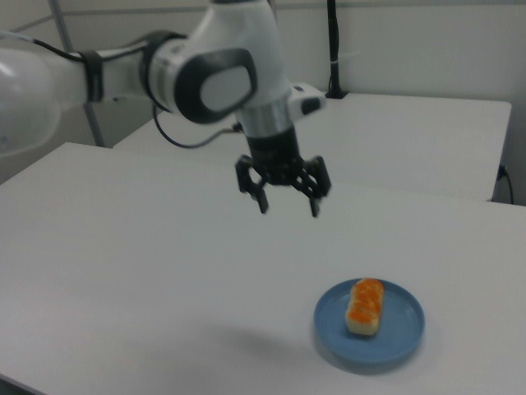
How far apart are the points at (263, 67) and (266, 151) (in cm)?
12.9
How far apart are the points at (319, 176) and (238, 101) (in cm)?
18.9
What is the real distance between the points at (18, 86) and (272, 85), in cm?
31.3
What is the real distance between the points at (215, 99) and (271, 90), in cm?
9.4
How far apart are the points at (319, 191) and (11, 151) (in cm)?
43.0
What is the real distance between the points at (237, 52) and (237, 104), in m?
0.063
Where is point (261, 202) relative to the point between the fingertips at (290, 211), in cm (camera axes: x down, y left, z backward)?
-1.6, 4.8, 0.2
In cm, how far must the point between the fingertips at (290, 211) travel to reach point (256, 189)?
7.0
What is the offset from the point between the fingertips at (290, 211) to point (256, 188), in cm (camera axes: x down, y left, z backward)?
-3.8, 5.7, 2.1
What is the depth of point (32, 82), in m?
0.497
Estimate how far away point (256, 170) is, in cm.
78.9
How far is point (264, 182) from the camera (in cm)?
79.0
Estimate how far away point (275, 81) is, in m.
0.669
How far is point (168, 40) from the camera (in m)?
0.668
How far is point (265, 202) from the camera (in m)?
0.846
